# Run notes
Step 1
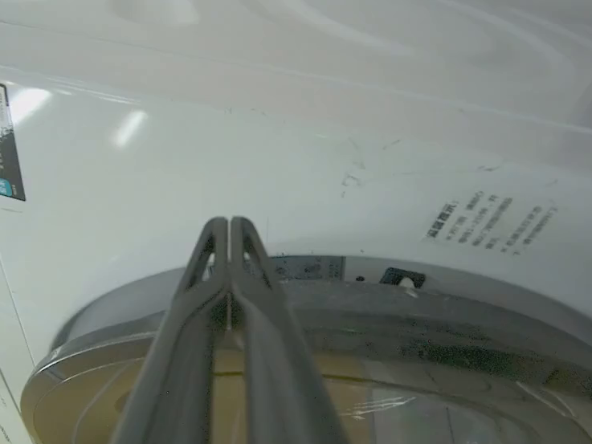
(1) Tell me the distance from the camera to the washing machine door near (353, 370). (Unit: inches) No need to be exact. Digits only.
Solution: 7
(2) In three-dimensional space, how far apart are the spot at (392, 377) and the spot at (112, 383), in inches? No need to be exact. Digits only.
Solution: 6
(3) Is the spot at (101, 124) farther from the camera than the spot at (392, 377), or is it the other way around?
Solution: spot at (392, 377)
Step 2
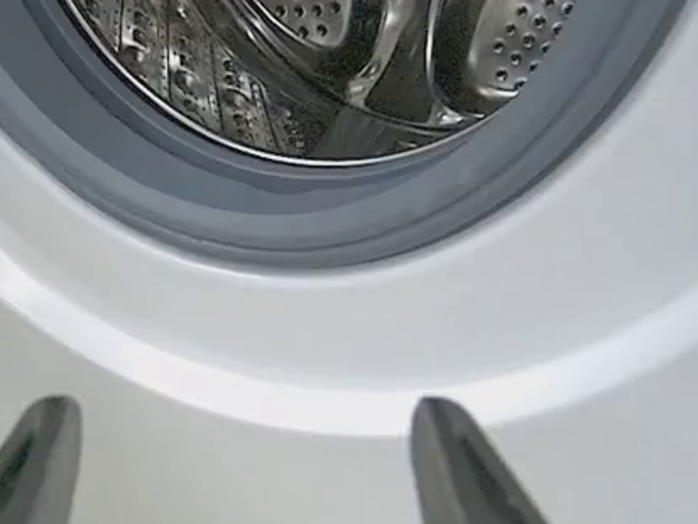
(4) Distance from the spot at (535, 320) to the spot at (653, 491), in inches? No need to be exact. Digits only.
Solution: 3
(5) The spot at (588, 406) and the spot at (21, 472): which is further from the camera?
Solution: spot at (588, 406)
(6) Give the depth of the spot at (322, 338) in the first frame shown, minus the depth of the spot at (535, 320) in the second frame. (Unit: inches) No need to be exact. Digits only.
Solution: -7
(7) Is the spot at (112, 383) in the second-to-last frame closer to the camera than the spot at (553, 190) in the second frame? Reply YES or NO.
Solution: YES
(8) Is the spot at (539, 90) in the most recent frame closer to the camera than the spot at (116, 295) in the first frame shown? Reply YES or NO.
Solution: NO
